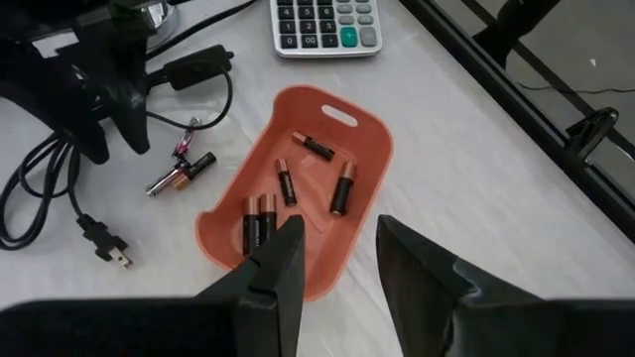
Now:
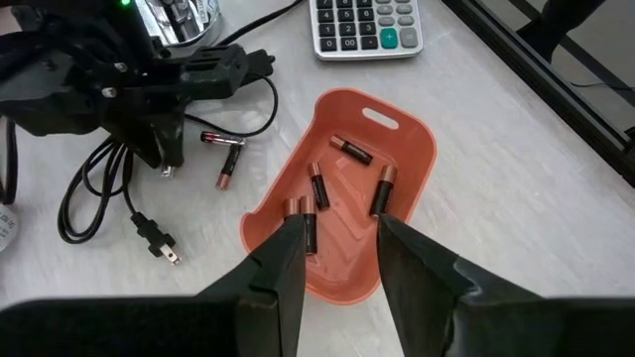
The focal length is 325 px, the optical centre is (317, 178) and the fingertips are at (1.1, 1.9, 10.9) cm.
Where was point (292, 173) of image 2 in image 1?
[251, 170]
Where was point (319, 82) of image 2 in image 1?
[279, 79]
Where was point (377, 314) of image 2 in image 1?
[338, 310]
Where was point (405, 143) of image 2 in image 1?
[364, 140]
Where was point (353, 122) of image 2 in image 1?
[313, 119]
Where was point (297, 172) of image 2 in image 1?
[257, 169]
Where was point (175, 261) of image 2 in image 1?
[126, 264]
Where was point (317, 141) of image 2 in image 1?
[277, 137]
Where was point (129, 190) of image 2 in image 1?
[75, 191]
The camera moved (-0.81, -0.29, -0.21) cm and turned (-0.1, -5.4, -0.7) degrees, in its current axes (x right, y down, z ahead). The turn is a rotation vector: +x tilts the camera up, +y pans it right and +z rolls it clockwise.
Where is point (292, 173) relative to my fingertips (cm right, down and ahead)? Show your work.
In image 1: (251, 170)
Lens distortion: small
With the camera's turn undone = (251, 170) rotated by (0.1, 5.4, 0.7) degrees = (282, 169)
Parallax in x = 282 - 292 = -10 px
Pixels from centre = 282 - 317 = -35 px
Depth = (focal length * move right - pixels from centre * move ahead) / parallax = (325 * (-0.81) - (-35) * (-0.21)) / (-10) = (-263.25 - 7.35) / (-10) = -270.6 / (-10) = 27.1 cm
Right of the camera = (x - centre x) * depth / focal length = (292 - 317) * 27.1 / 325 = -2.1 cm
Down from the camera = (y - centre y) * depth / focal length = (173 - 178) * 27.1 / 325 = -0.4 cm
Offset = (right, down, depth) - fingertips = (-2.1, -0.4, 27.1) - (1.1, 1.9, 10.9) = (-3.2, -2.3, 16.2) cm
Is that point where the fingertips would close? no
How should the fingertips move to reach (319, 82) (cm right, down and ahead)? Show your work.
In image 1: (279, 79)
Lens distortion: small
With the camera's turn undone = (279, 79) rotated by (0.1, 5.4, 0.7) degrees = (311, 79)
Parallax in x = 311 - 319 = -8 px, too small to triangulate
Depth by eye: about 34.1 cm
Right of the camera = (x - centre x) * depth / focal length = (319 - 317) * 34.1 / 325 = 0.2 cm
Down from the camera = (y - centre y) * depth / focal length = (82 - 178) * 34.1 / 325 = -10.1 cm
Offset = (right, down, depth) - fingertips = (0.2, -10.1, 34.1) - (1.1, 1.9, 10.9) = (-0.9, -12.0, 23.2) cm
Is that point where the fingertips would close? no
